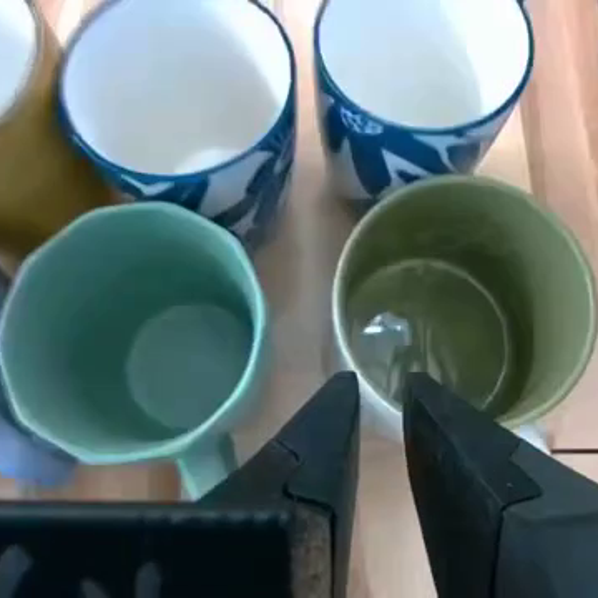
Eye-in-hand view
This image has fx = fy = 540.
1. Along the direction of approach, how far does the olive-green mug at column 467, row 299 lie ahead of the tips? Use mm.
About 166 millimetres.
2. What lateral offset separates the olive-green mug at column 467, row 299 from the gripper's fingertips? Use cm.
Right by 5.6 centimetres.
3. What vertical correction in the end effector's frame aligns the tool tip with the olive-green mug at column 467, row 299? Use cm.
Down by 3.8 centimetres.
